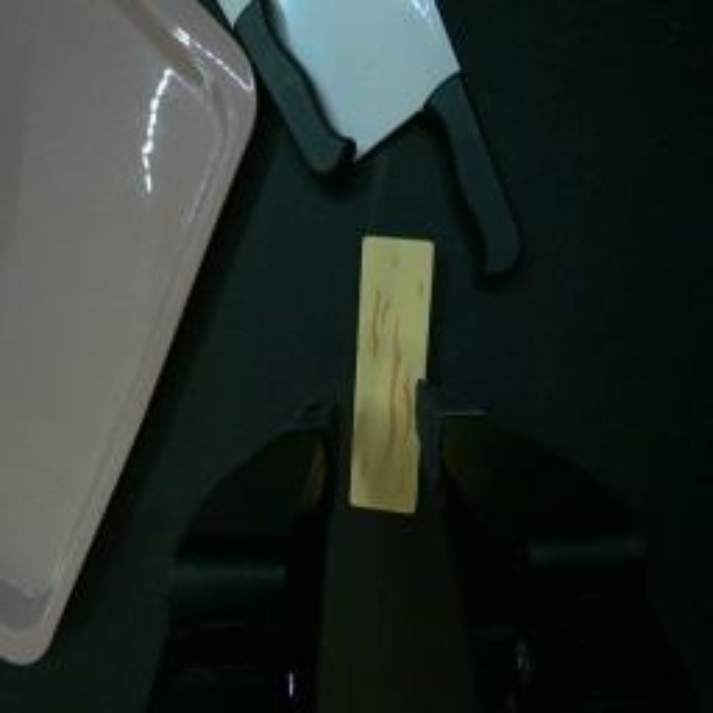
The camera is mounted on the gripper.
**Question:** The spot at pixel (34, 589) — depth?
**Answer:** approx. 17.7 centimeters

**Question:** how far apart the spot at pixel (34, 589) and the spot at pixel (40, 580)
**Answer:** approx. 0.4 centimeters

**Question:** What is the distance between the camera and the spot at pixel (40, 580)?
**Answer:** approx. 17.6 centimeters

